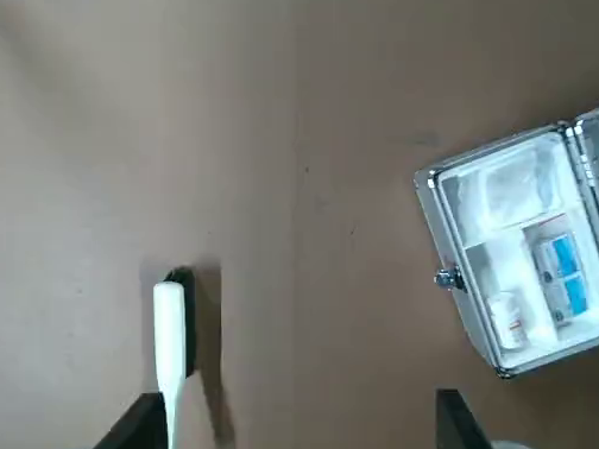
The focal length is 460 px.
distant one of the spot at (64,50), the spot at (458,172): The spot at (64,50)
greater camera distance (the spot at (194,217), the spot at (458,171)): The spot at (194,217)
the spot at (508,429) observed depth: 0.618 meters
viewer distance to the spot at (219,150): 0.618 meters
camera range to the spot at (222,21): 0.604 meters
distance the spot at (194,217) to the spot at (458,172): 0.345 meters
